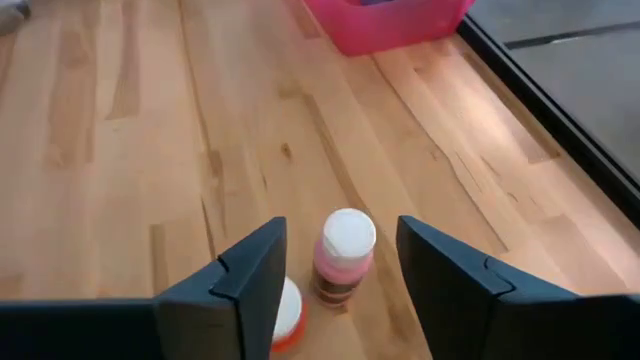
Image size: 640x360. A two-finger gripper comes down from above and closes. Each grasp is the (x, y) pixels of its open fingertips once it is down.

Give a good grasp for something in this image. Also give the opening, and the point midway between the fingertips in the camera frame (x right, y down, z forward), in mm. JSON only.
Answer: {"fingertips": [[295, 241], [386, 274]], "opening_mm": 54, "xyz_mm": [13, 46, 185]}

